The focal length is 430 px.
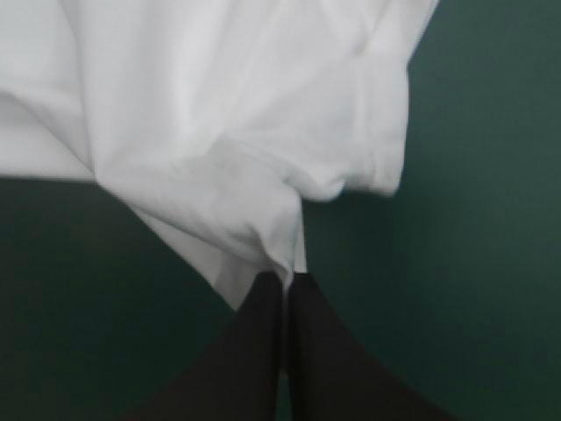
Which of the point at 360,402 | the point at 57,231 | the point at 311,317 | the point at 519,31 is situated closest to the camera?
the point at 360,402

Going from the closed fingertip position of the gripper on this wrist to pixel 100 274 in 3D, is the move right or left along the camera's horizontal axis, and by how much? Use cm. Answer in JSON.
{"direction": "left", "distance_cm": 9.7}

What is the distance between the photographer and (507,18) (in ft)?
0.619

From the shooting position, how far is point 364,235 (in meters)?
0.207

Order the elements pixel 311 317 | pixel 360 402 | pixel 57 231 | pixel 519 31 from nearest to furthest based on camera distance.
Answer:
pixel 360 402, pixel 311 317, pixel 519 31, pixel 57 231

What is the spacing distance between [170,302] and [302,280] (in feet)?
0.451

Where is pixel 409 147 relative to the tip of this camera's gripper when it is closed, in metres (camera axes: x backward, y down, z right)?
(-0.077, -0.052, 0.058)

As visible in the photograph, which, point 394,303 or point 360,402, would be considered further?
point 394,303

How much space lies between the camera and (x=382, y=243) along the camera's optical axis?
205 mm

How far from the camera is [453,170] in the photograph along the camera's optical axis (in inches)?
7.74

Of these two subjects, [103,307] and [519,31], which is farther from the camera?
[103,307]

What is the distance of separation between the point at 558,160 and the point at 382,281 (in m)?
0.093

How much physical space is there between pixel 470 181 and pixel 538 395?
10.3 cm

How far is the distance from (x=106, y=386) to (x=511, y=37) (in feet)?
0.877

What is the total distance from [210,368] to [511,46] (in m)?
0.185

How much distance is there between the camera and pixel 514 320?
0.198 meters

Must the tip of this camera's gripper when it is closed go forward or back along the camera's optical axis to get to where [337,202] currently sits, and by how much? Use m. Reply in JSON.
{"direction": "forward", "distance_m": 0.084}

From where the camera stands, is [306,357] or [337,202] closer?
[306,357]

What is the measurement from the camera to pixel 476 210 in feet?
0.643

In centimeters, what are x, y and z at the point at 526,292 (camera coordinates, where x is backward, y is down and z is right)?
(-19.5, 4.6, 11.0)

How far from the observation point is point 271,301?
100 mm

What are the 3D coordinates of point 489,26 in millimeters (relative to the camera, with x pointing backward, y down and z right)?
(-190, -71, 91)

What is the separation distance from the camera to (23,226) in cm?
23.8

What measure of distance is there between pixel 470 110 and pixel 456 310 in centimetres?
9.1

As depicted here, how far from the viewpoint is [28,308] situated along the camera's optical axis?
0.800 ft

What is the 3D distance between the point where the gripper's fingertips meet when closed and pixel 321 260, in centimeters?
9.1

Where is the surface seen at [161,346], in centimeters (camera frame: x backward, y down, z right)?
(-23.3, 8.4, -6.3)
